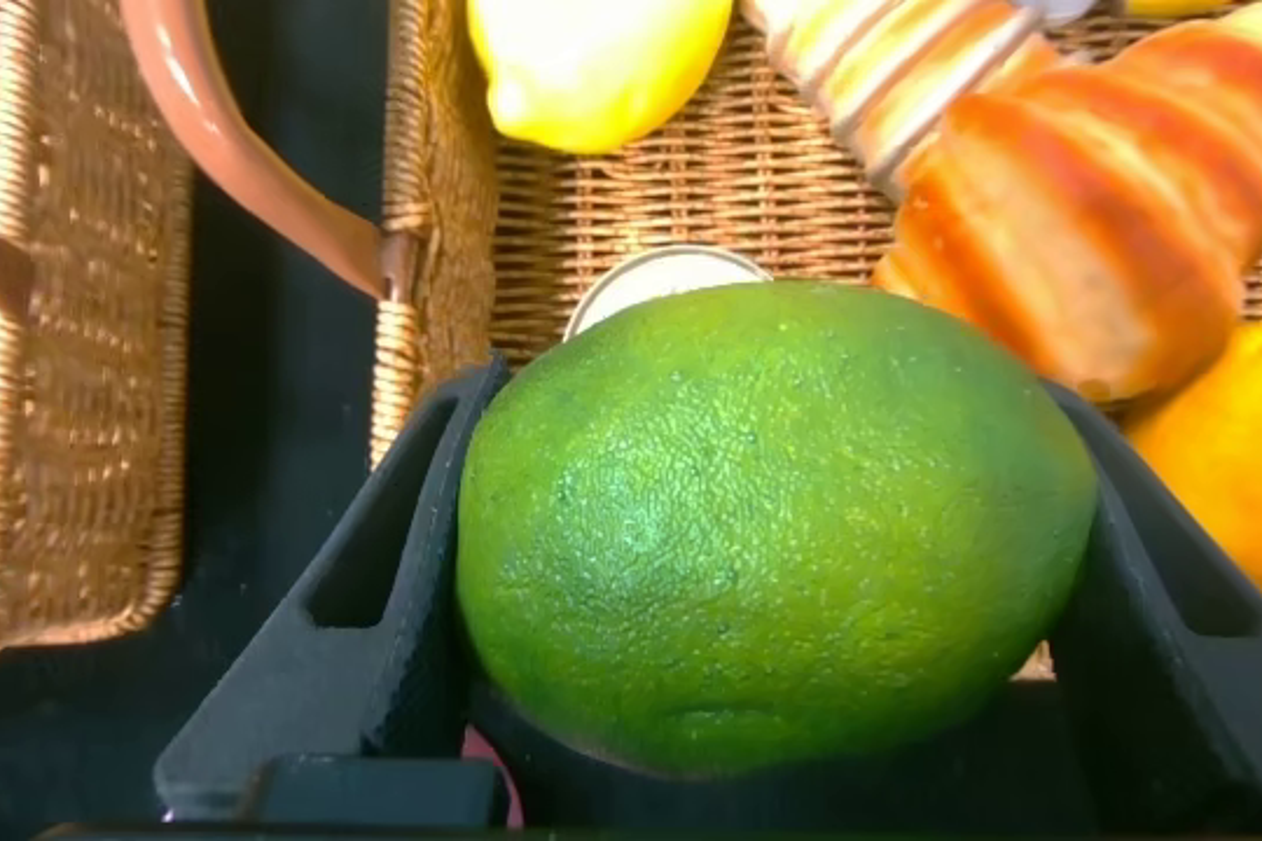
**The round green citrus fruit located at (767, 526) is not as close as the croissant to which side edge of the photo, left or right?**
right

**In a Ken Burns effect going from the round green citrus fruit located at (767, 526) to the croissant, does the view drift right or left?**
right

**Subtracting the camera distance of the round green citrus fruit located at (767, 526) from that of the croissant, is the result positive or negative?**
positive

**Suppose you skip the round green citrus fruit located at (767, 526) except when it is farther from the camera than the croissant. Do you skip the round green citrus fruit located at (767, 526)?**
yes

